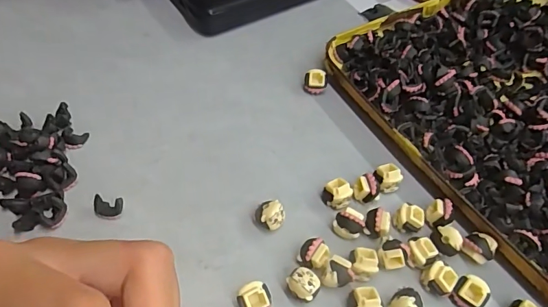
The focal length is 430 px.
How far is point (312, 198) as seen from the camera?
256 mm

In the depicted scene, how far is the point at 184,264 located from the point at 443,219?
0.477 feet

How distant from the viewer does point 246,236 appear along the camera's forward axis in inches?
9.37

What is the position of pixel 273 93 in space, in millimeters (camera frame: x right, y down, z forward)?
(0, -43, 307)

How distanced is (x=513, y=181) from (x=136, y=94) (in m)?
0.248

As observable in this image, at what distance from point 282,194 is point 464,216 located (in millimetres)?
106

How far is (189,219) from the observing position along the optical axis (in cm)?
24.1

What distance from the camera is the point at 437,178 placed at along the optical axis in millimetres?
255

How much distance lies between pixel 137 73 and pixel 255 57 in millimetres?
89

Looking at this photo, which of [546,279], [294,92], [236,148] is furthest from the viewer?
[294,92]

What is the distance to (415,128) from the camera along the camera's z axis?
27.4 cm

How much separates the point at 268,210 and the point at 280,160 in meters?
0.048

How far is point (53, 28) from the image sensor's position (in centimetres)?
33.1

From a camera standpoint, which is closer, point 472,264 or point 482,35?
point 472,264

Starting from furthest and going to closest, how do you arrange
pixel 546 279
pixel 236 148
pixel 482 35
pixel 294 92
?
pixel 482 35 → pixel 294 92 → pixel 236 148 → pixel 546 279

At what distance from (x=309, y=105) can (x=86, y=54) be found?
0.558 ft

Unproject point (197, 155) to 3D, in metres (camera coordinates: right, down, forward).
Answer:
(-0.048, 0.002, 0.268)

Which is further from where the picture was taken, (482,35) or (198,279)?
(482,35)

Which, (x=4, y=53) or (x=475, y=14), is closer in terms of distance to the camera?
(x=4, y=53)

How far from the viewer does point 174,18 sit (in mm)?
350

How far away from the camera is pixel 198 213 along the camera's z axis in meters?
0.244

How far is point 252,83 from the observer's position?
1.017 ft

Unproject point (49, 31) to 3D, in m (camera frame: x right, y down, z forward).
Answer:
(-0.173, -0.094, 0.328)
